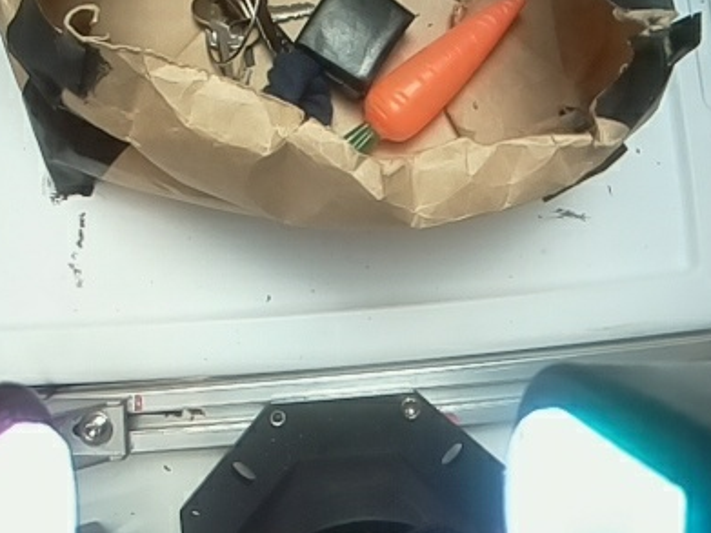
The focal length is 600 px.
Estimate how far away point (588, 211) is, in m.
0.300
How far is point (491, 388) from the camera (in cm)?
29.5
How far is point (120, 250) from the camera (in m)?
0.305
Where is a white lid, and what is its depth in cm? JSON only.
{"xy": [319, 290], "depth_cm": 29.9}
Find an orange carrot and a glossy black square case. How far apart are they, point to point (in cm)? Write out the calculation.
Orange carrot: at (444, 71), depth ≈ 27.7 cm
Glossy black square case: at (353, 26), depth ≈ 28.1 cm
Difference in the image plane ≈ 4.7 cm
Depth difference = 28.1 − 27.7 = 0.4 cm
Distance = √(difference in the image plane² + depth difference²) = √(4.7² + 0.4²) = 4.7 cm
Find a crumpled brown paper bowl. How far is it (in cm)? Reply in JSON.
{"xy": [248, 155], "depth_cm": 18.9}
